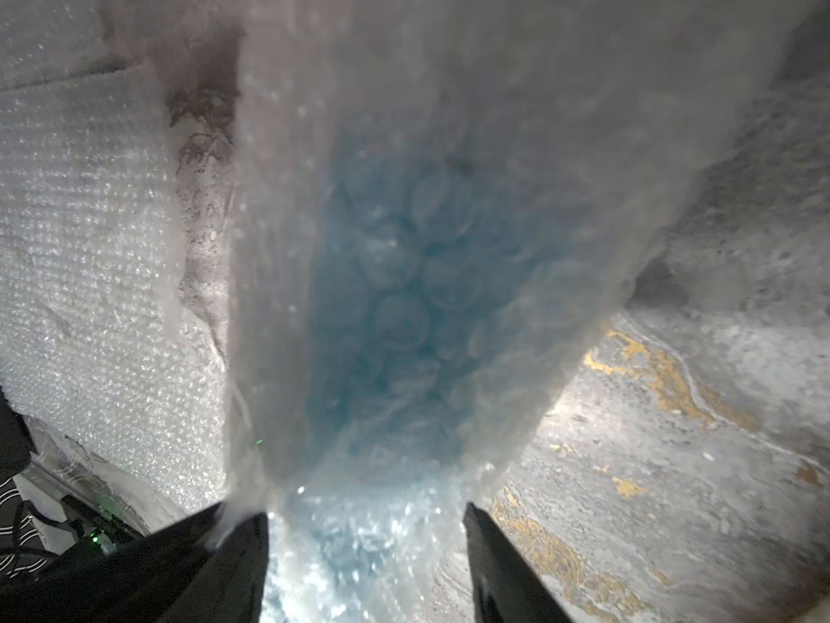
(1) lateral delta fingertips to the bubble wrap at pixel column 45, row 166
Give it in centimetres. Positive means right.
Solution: -21.8
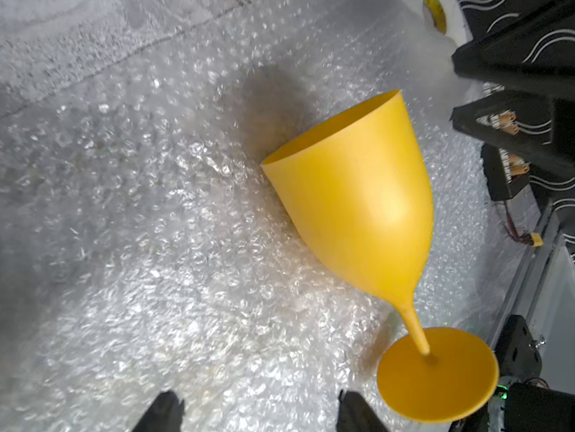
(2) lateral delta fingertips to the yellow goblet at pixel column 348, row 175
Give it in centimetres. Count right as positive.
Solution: +4.1
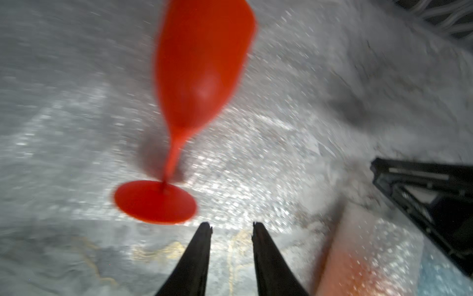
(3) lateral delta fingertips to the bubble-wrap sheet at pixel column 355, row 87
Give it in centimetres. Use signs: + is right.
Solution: +19.0
